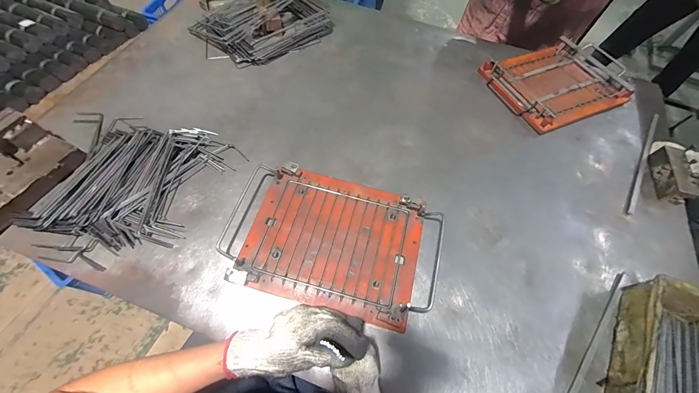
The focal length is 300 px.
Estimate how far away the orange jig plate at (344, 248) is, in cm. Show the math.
Opposite edges: (231, 210), (438, 274)
True size ≈ 39.1 cm
Size in the image = √((438 − 231)² + (274 − 210)²) = 217 px
Depth = focal length × true size ÷ size in the image = 300 × 39.1 ÷ 217 = 54.1 cm
